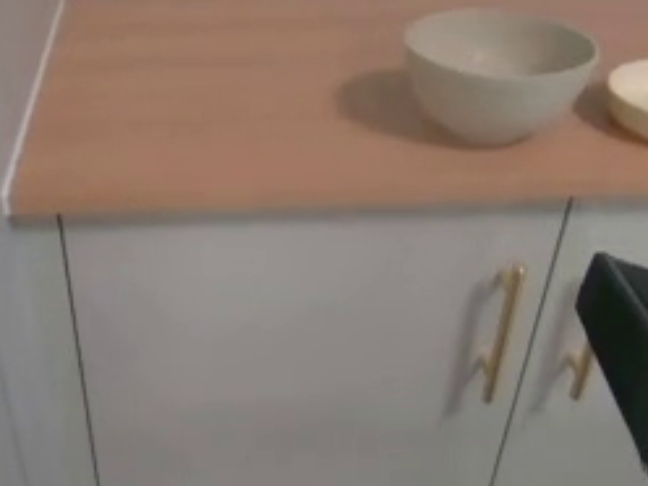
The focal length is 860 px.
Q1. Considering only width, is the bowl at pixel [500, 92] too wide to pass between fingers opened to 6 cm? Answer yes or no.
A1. Yes.

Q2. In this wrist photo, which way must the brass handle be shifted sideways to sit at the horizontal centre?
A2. Left.

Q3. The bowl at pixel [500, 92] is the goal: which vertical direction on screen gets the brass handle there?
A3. Up.

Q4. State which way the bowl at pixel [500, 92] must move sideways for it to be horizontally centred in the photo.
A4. Left.

